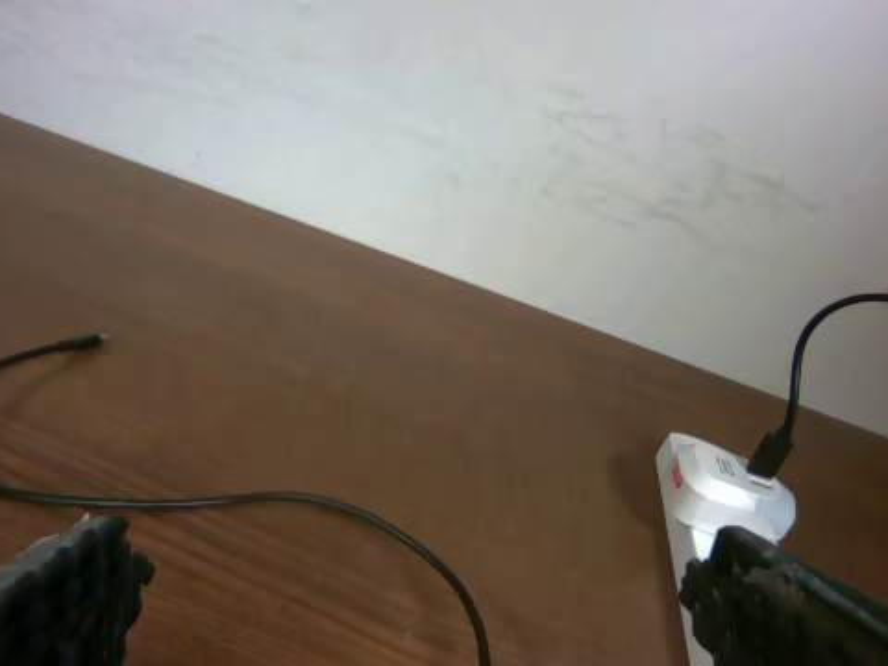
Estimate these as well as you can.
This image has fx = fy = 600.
### Which direction, left or right, do you sweep the black plug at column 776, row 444 to get it closer to the gripper, as the camera sees it?
1) left
2) right
1)

### To tow the black plug closer to the centre of the photo, which side of it should the rope be tied to, right or left?
1) right
2) left
2)

